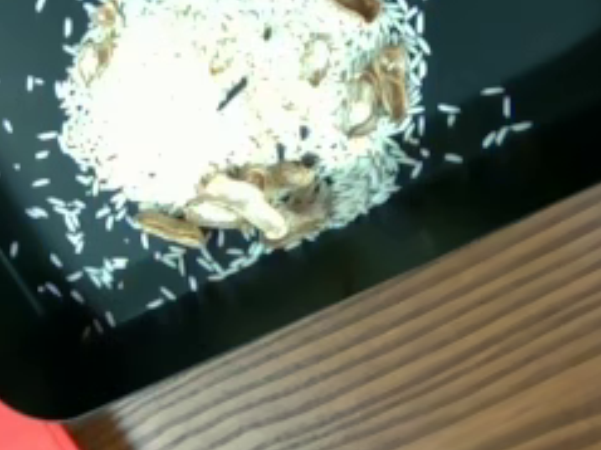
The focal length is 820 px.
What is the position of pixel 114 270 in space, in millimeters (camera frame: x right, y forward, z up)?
(-69, 300, -17)

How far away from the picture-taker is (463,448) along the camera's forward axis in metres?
0.328

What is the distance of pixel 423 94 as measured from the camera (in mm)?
271

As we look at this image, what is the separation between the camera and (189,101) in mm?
269

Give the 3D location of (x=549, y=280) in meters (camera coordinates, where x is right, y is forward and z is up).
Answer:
(0.087, 0.299, -0.019)

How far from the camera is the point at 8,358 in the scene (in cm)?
28.7

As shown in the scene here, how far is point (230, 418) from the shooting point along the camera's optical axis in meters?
0.327

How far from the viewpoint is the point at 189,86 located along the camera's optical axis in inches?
10.52

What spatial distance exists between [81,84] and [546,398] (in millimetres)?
206

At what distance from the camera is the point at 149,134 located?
0.902ft

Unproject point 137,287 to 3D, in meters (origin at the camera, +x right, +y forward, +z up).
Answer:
(-0.061, 0.302, -0.023)

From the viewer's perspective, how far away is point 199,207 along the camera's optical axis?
0.931ft

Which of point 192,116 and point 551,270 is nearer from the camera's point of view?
point 192,116

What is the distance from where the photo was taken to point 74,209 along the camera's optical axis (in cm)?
29.1

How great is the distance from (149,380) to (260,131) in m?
0.094

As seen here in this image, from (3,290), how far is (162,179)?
77mm

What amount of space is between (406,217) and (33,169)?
0.132m

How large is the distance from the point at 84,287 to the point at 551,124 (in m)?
0.175

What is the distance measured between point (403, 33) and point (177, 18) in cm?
7.3

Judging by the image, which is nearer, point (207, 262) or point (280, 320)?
point (280, 320)
